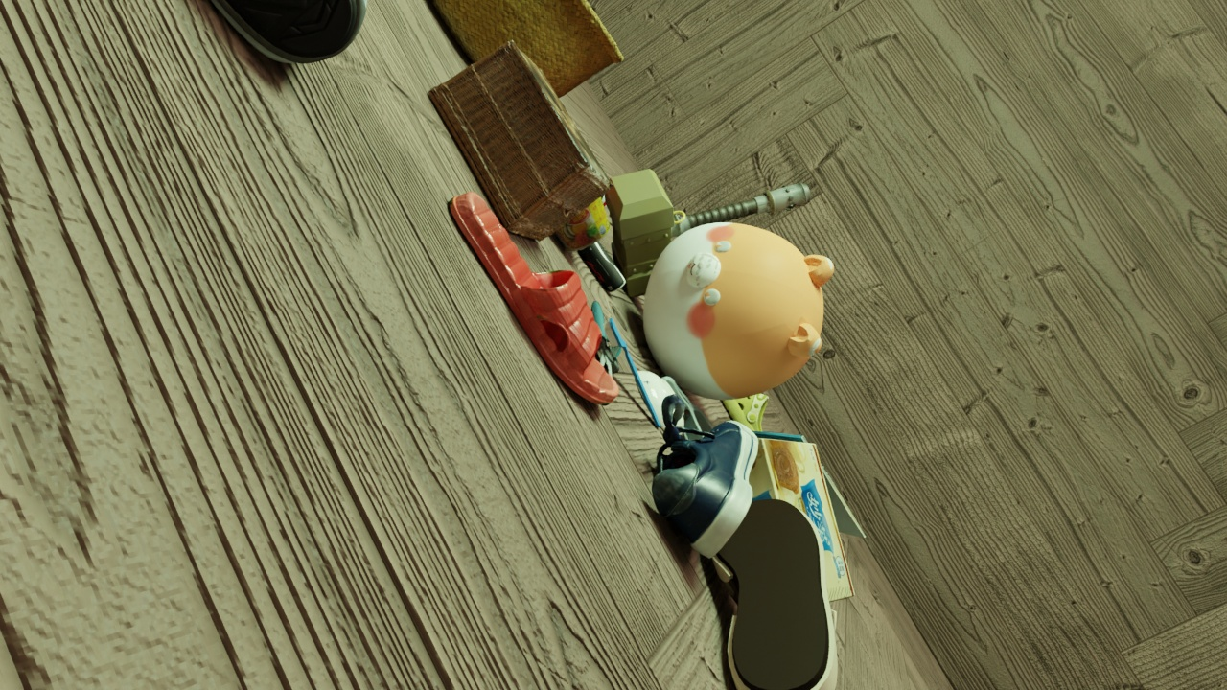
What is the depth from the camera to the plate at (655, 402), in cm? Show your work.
Edges: (643, 369), (663, 428)
Physical size across the line of sight ≈ 8.1 cm
Size in the image = √((663 - 643)² + (428 - 369)²) = 62 px
Focal length ≈ 880 px
Distance from the camera = focal length · physical size / size in the image = 880 · 8.1 / 62 = 115.0 cm
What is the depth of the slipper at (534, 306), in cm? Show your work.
Edges: (475, 192), (609, 403)
Physical size across the line of sight ≈ 23.8 cm
Size in the image = √((609 - 475)² + (403 - 192)²) = 250 px
Distance from the camera = focal length · physical size / size in the image = 880 · 23.8 / 250 = 83.8 cm
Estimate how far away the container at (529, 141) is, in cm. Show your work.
Edges: (469, 65), (566, 223)
Physical size across the line of sight ≈ 21.1 cm
Size in the image = √((566 - 469)² + (223 - 65)²) = 185 px
Distance from the camera = focal length · physical size / size in the image = 880 · 21.1 / 185 = 100.4 cm
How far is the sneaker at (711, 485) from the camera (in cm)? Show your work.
Edges: (725, 421), (707, 557)
Physical size across the line of sight ≈ 15.0 cm
Size in the image = √((725 - 707)² + (557 - 421)²) = 137 px
Distance from the camera = focal length · physical size / size in the image = 880 · 15.0 / 137 = 96.4 cm
